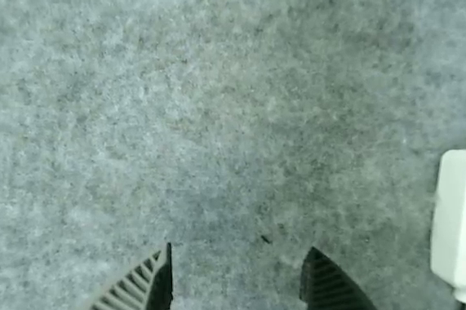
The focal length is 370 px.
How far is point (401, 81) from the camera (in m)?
0.146
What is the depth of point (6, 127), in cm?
14.5
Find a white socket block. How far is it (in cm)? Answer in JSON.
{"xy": [454, 218], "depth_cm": 13.5}
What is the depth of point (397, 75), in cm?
14.6
